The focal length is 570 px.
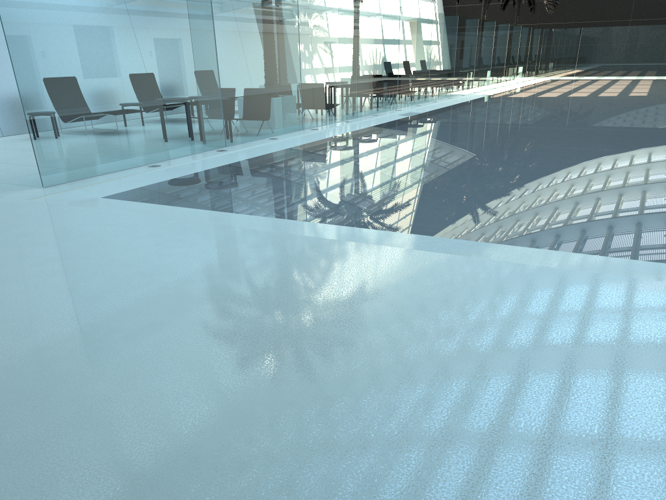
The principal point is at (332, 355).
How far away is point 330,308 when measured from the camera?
3.68 meters

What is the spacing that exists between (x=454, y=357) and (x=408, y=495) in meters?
1.14

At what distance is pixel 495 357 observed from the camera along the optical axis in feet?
10.00

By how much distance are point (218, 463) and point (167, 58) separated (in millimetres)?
8524

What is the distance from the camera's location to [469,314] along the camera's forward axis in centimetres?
356

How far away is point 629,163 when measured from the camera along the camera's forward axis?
844 centimetres

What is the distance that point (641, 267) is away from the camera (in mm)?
4348

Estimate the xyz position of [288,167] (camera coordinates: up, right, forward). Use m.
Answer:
(2.88, -0.68, 8.68)

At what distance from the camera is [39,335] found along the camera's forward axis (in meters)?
3.41

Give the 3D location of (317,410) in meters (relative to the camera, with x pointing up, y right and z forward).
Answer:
(-0.25, -0.07, 2.63)

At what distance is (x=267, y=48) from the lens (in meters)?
11.0

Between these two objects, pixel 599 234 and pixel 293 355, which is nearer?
pixel 293 355

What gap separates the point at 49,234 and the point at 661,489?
5378mm

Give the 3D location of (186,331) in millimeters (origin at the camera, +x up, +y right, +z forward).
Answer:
(144, -880, 3417)

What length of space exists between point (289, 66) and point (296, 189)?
19.6 feet

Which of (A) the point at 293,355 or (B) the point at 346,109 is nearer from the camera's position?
(A) the point at 293,355

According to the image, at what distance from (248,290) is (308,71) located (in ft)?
33.5

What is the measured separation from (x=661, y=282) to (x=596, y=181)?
12.7ft

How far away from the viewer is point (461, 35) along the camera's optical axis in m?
21.1

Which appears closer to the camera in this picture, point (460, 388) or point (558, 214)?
point (460, 388)

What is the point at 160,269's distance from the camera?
4.43 metres

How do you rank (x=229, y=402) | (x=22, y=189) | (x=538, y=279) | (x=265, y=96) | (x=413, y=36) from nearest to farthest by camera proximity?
(x=229, y=402) → (x=538, y=279) → (x=22, y=189) → (x=265, y=96) → (x=413, y=36)

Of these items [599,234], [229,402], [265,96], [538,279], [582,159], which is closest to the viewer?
[229,402]
